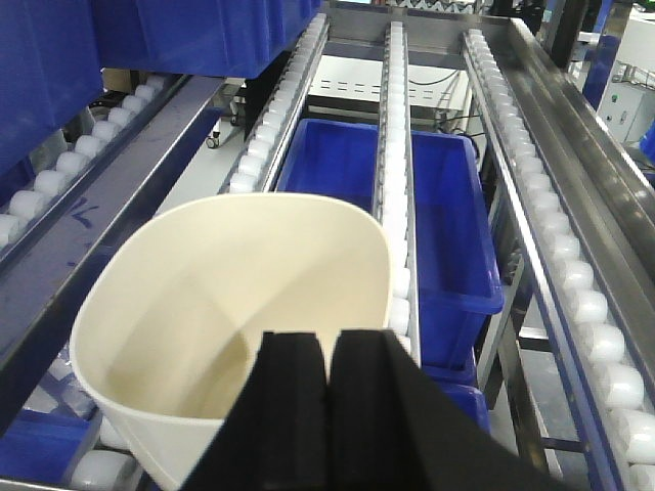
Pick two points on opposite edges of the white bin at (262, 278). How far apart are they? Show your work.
True size ≈ 14.5 cm
Opposite edges: (97, 404), (356, 208)
Size in pixels = √((356 - 97)² + (404 - 208)²) = 325 px
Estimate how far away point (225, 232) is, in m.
0.282
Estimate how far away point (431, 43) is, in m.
0.974
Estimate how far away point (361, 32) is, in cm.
99.0
